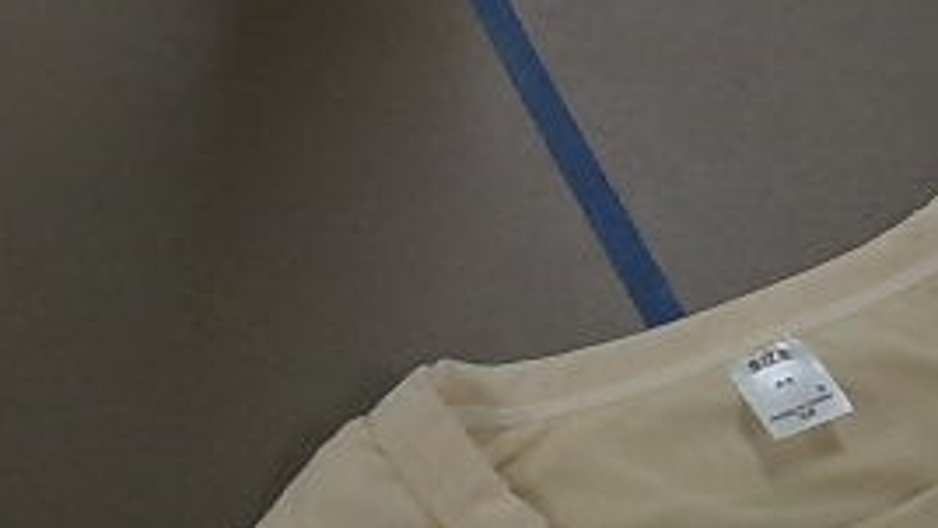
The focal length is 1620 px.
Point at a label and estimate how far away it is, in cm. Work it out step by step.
Position in the image: (789, 386)
Endpoints: (761, 348), (815, 426)
Span in pixels = √((815 − 761)² + (426 − 348)²) = 95 px
Real span ≈ 2.3 cm
Distance from the camera = focal length × real span / span in pixels = 1620 × 2.3 / 95 = 39.2 cm
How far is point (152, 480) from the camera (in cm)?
37.7
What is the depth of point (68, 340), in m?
0.397
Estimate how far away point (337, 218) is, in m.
0.413
